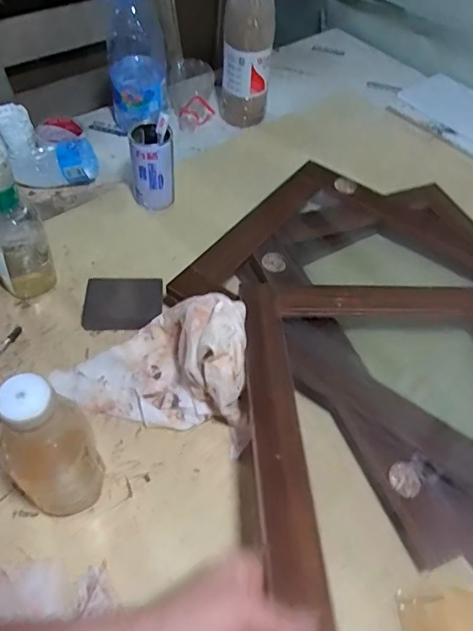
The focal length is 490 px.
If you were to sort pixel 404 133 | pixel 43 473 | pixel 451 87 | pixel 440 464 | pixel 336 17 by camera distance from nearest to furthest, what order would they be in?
pixel 43 473
pixel 440 464
pixel 404 133
pixel 451 87
pixel 336 17

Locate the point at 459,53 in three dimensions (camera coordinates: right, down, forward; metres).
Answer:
(0.486, -0.570, 1.077)

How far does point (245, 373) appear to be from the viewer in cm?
51.6

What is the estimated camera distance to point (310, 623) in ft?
1.10

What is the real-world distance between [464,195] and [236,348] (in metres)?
0.60

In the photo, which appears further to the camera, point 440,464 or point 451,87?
point 451,87

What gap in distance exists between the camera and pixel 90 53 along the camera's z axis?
47.37 inches

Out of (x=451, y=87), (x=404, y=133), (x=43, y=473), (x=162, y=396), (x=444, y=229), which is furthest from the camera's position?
(x=451, y=87)

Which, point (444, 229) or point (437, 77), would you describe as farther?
point (437, 77)

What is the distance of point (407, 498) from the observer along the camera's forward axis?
0.51m

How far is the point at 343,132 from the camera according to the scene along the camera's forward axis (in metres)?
0.91

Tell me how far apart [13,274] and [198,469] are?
381mm

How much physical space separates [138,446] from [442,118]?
3.030 ft

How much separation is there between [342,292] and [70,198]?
0.48 meters

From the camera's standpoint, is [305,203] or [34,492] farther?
[305,203]

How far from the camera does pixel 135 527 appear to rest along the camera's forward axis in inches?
19.57

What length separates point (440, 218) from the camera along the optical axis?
751 mm

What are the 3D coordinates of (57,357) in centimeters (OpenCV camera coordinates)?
(-22.1, 5.2, 60.6)

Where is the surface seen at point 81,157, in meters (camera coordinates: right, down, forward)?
(-0.252, -0.257, 0.799)

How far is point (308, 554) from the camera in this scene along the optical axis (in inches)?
15.23

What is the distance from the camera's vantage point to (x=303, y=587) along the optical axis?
368mm

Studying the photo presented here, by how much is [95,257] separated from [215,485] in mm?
379

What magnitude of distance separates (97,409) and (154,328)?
12.5 centimetres
